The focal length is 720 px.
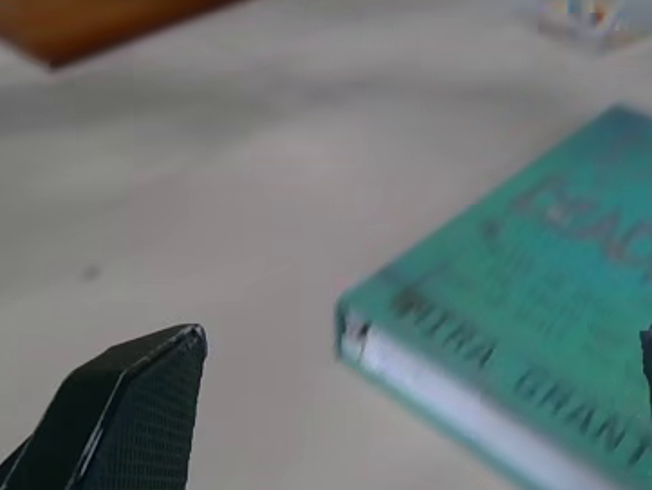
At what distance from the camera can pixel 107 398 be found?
74 millimetres

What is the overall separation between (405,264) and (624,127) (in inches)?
7.07

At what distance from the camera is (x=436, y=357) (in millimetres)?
264

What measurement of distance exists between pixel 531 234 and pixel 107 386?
0.273 meters

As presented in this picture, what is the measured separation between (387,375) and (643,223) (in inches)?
5.75

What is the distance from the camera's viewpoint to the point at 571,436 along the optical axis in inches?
9.21

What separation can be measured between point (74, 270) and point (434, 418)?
0.604 feet

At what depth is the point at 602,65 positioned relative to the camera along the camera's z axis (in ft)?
1.717

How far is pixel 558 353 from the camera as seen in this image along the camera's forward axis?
0.865 ft

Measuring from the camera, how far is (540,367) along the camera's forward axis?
258mm

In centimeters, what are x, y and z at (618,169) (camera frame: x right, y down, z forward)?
(15.2, -3.9, 36.4)

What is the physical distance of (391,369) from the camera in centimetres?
28.2

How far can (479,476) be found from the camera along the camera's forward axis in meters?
0.257

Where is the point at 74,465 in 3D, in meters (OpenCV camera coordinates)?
(-0.023, 0.020, 0.065)

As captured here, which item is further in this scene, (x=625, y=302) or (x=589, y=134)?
(x=589, y=134)

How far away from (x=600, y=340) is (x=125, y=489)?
23.4 cm

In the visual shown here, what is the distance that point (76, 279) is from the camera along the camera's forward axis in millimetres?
339

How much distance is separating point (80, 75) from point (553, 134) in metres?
0.329

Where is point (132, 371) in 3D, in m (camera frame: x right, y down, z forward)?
(-0.021, 0.014, 0.079)
